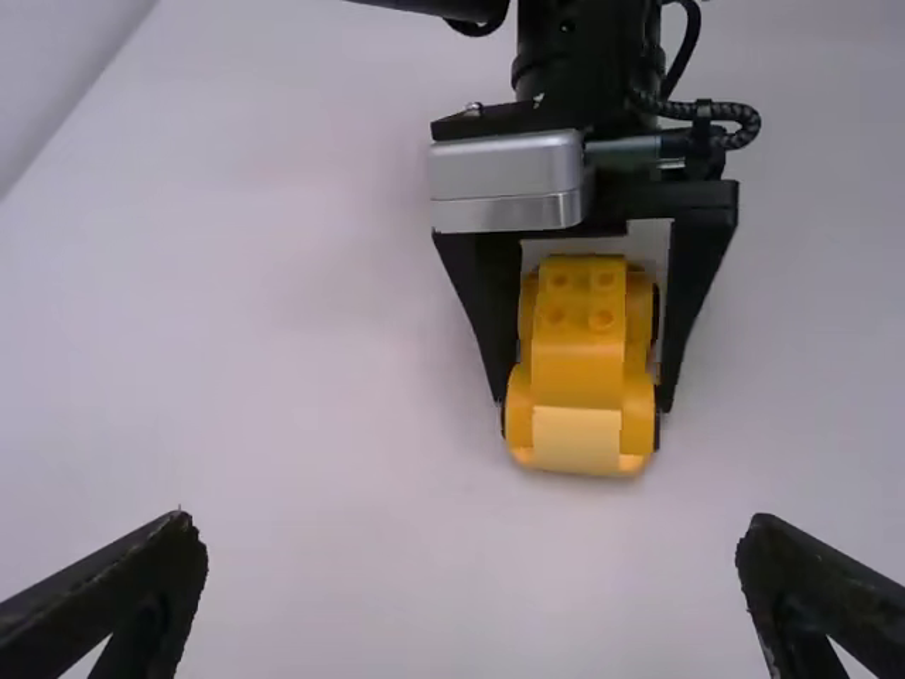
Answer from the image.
Input: Where is the yellow taxi located with respect to the camera? Answer as x, y, z in inches, with axes x right, y down, z forward.
Output: (1.6, 0.1, 7.6)
Input: camera frame is x right, y down, z forward. where is the round studs, in inches?
Output: (1.9, -0.4, 7.6)
